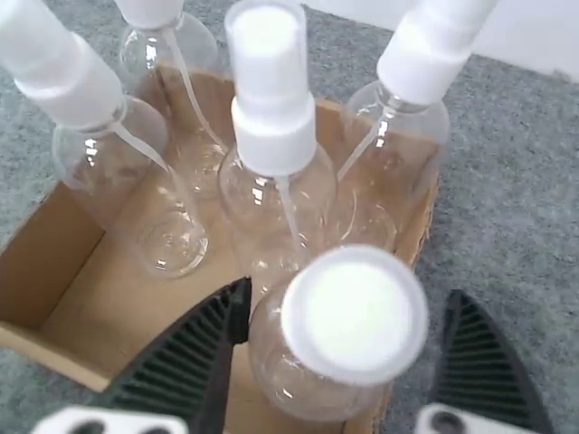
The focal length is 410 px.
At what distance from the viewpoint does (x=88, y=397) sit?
185 mm

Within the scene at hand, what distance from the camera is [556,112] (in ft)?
0.931

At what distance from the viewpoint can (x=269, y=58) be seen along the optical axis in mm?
94

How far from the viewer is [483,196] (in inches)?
9.69

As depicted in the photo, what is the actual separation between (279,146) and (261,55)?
0.089 feet

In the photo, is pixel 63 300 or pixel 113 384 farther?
pixel 63 300

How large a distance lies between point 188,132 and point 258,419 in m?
0.171

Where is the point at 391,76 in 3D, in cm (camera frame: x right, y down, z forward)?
(2.9, -4.4, 12.8)

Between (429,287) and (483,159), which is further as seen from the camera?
(483,159)

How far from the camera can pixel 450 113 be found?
0.924ft

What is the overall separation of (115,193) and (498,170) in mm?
221

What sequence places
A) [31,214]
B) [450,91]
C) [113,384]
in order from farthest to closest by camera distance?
[450,91], [31,214], [113,384]

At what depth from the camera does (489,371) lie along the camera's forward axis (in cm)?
9.0

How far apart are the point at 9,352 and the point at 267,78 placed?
189mm

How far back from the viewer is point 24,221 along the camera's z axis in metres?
0.174

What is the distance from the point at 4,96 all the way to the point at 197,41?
0.660 ft

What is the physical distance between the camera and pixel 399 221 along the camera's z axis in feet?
0.740

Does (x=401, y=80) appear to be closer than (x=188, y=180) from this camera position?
Yes

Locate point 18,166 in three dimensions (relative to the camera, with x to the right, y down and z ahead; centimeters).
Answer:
(-17.2, -3.2, 25.2)

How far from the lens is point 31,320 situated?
0.192m

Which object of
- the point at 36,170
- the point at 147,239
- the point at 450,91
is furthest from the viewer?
the point at 450,91

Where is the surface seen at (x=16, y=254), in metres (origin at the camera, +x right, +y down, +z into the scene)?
(-0.119, 0.016, 0.173)

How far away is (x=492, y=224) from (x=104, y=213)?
20.3 centimetres
